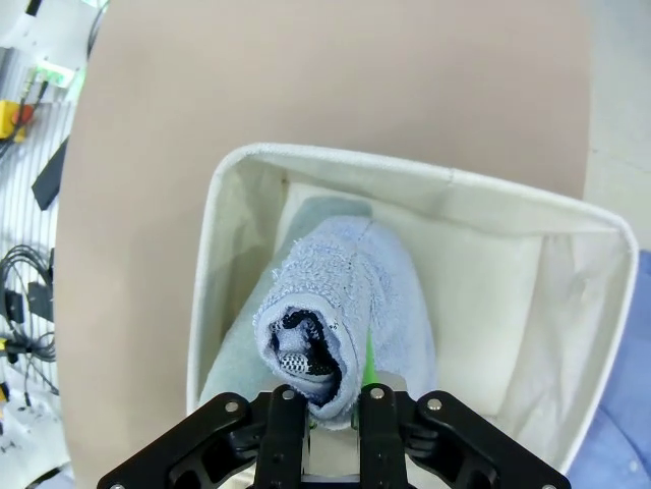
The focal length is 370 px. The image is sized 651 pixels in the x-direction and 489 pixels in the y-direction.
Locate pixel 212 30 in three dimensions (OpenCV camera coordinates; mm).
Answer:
(-125, -242, 339)

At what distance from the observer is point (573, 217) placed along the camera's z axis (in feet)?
0.64

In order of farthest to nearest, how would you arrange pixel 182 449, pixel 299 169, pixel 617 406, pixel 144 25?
pixel 144 25
pixel 617 406
pixel 299 169
pixel 182 449

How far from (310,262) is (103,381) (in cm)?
43.0

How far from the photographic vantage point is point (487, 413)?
1.087 feet

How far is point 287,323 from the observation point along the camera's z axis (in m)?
0.09

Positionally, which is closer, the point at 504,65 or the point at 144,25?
the point at 504,65

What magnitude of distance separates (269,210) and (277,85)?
0.427 ft

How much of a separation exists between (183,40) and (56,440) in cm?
77.1

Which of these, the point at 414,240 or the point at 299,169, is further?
the point at 414,240

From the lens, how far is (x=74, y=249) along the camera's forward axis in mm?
384

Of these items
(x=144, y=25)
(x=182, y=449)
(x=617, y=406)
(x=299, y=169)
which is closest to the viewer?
(x=182, y=449)

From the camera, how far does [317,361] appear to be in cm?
9.4

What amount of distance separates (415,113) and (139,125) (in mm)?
295

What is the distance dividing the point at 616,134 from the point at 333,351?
154.8 cm

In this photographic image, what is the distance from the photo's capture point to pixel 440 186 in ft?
0.69

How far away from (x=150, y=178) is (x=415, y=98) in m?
0.29

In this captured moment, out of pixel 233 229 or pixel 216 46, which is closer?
pixel 233 229

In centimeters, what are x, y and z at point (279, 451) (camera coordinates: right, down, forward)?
(-1.1, 4.8, 7.9)

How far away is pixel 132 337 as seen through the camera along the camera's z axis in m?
0.38

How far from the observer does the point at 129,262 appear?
0.37 m

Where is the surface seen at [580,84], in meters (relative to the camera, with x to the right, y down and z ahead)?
(0.268, -0.177, 0.295)

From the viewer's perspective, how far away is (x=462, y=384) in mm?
334
